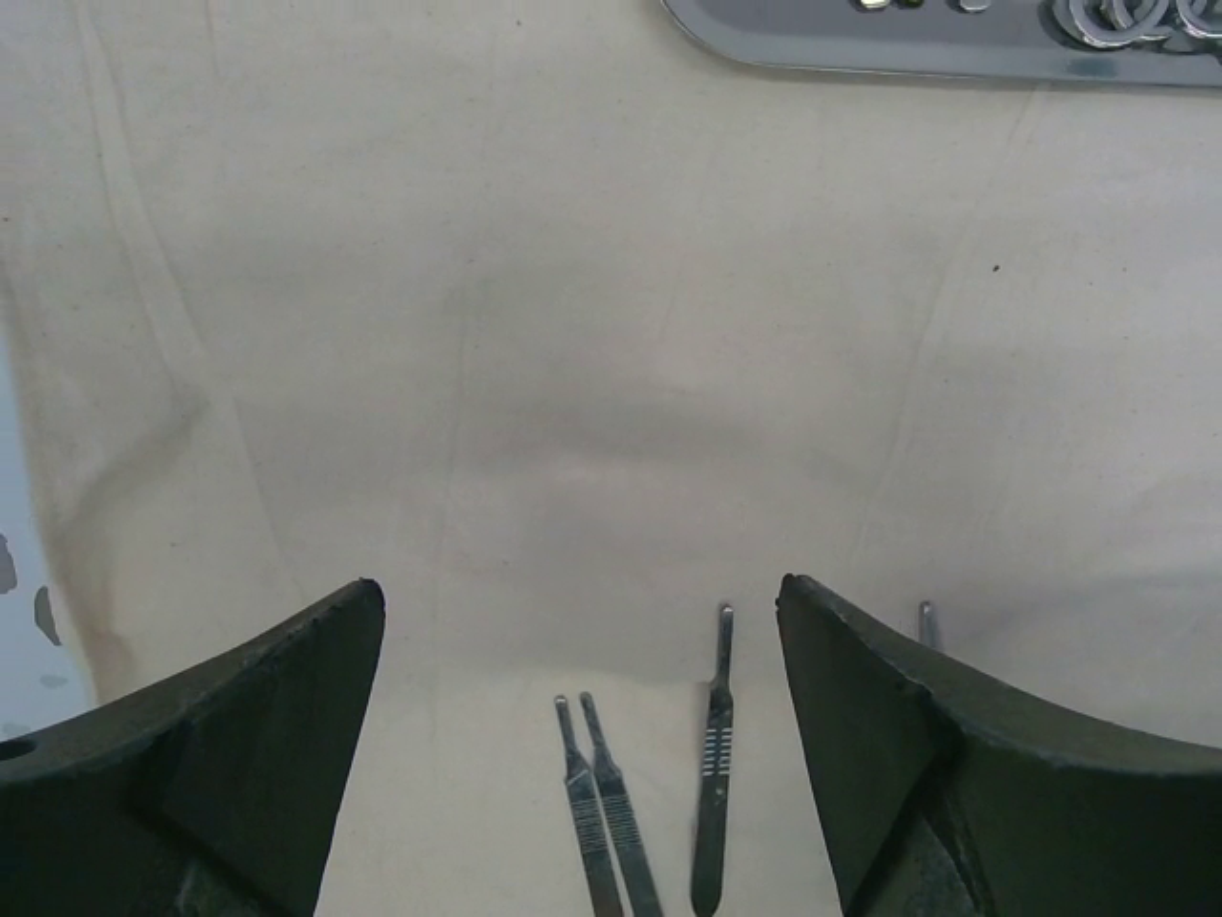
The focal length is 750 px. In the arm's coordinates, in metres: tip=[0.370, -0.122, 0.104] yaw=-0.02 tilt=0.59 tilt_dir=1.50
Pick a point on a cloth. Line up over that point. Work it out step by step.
Cloth: pixel (537, 316)
Going straight down, the gripper lands at: (584, 472)
Offset right in the image ≈ -0.014 m
Offset up in the image ≈ 0.048 m
Image right, in the arm's axes = (cos(yaw), sin(yaw)) = (cos(-0.02), sin(-0.02)) = (1.000, -0.020)
Image up, in the arm's axes = (-sin(yaw), cos(yaw)) = (0.020, 1.000)
Move = offset right × image right + offset up × image up = -0.014 × (1.000, -0.020) + 0.048 × (0.020, 1.000) = (-0.013, 0.048) m
Goal = tip + move = (0.370, -0.122) + (-0.013, 0.048) = (0.357, -0.074) m
Distance to move = √((-0.013)² + 0.048²) = 0.050 m
Lined up already (within 0.02 m)? 0.050 ≥ 0.02, so no
